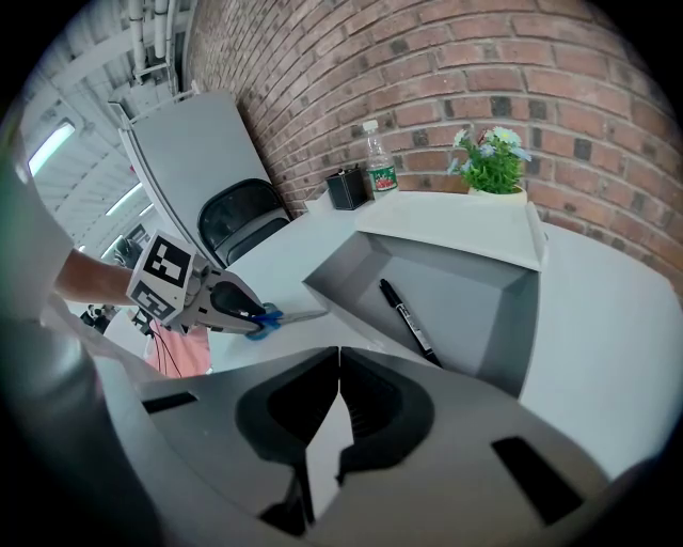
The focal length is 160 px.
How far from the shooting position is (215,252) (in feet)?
2.054

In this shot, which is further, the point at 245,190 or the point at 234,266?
the point at 245,190

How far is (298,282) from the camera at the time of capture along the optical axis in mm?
305

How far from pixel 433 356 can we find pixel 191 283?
0.287 m

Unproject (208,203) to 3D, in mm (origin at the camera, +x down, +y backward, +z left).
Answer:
(-284, -559, 584)

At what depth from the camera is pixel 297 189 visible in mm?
783

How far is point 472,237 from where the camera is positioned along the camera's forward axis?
0.146 metres

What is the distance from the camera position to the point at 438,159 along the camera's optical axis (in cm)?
31.4

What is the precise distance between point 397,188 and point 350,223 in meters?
0.153

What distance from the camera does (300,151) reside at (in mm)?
585

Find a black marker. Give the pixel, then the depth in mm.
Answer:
(400, 307), 180 mm

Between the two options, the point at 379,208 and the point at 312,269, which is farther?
the point at 312,269

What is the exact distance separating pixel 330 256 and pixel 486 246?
18.6 cm

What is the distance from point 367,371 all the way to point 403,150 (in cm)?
48.0

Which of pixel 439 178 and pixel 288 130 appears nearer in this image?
pixel 439 178

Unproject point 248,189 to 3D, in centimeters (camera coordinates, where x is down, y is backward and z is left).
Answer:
(-36.9, -65.1, 44.1)

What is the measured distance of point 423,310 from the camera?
0.577 feet

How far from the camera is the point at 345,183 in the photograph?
44.9 centimetres
